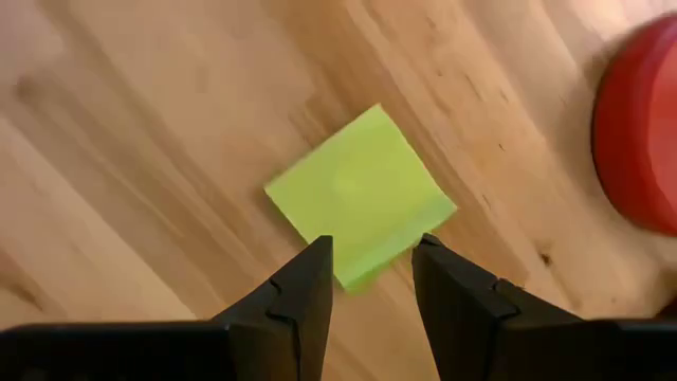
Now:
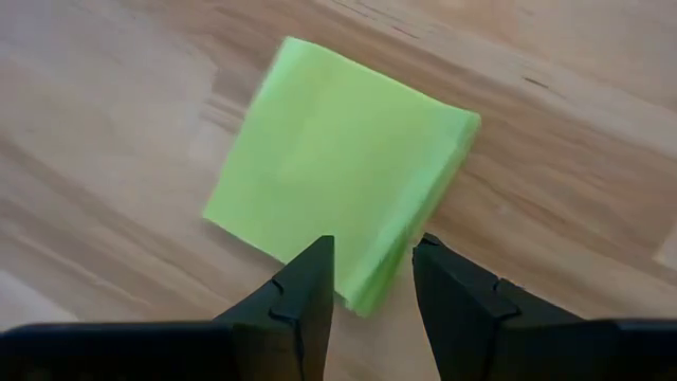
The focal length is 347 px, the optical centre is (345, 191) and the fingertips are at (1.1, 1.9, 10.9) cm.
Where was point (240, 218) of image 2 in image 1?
[292, 204]
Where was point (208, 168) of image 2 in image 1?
[277, 157]
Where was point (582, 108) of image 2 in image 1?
[499, 224]
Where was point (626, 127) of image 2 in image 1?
[511, 243]
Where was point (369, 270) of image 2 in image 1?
[371, 266]
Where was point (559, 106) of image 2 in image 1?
[490, 217]
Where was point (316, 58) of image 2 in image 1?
[388, 132]
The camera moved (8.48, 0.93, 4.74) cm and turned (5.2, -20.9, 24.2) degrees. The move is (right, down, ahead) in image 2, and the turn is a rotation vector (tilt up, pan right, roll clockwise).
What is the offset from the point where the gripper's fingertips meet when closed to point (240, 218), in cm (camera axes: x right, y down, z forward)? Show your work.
Same point in image 1: (292, 204)
Lens distortion: small
Corrected for the turn = (292, 204) rotated by (-5.2, 20.9, -24.2) degrees = (434, 230)
Shift in x = 434 − 240 = 194 px
Pixels from centre = 434 − 345 = 89 px
Depth = (focal length × move right − pixels from centre × move ahead) / shift = (347 × 8.48 − 89 × 4.74) / 194 = (2942.56 − 421.86) / 194 = 2520.7 / 194 = 13.0 cm
Right of the camera = (x − centre x) × depth / focal length = (240 − 345) × 13.0 / 347 = -3.9 cm
Down from the camera = (y − centre y) × depth / focal length = (218 − 191) × 13.0 / 347 = 1.0 cm
From the fingertips = (right, down, depth) − fingertips = (-3.9, 1.0, 13.0) − (1.1, 1.9, 10.9) = (-5.0, -0.9, 2.1) cm
Would the fingertips close on that exact spot? no
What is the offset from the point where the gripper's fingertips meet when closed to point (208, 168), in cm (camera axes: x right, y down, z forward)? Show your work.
Same point in image 1: (277, 157)
Lens distortion: small
Corrected for the turn = (277, 157) rotated by (-5.2, 20.9, -24.2) degrees = (400, 192)
Shift in x = 400 − 208 = 192 px
Pixels from centre = 400 − 345 = 55 px
Depth = (focal length × move right − pixels from centre × move ahead) / shift = (347 × 8.48 − 55 × 4.74) / 192 = (2942.56 − 260.7) / 192 = 2681.86 / 192 = 14.0 cm
Right of the camera = (x − centre x) × depth / focal length = (208 − 345) × 14.0 / 347 = -5.5 cm
Down from the camera = (y − centre y) × depth / focal length = (168 − 191) × 14.0 / 347 = -0.9 cm
From the fingertips = (right, down, depth) − fingertips = (-5.5, -0.9, 14.0) − (1.1, 1.9, 10.9) = (-6.6, -2.8, 3.1) cm
Would the fingertips close on that exact spot? no
